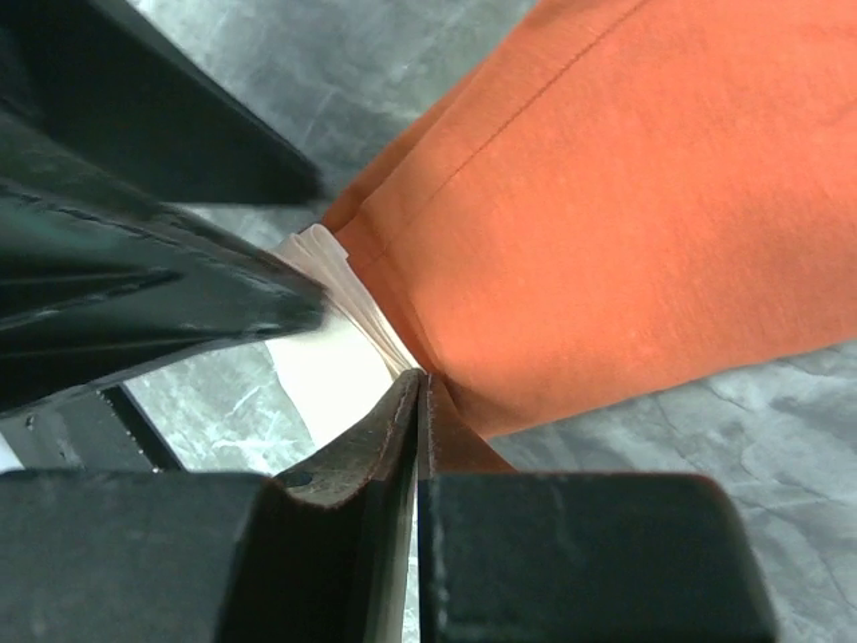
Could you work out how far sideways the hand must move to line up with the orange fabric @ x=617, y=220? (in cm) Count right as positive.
4.4

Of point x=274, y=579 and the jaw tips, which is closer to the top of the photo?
the jaw tips

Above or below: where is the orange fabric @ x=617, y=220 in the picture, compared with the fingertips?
above

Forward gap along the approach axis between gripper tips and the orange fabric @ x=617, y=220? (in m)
0.007

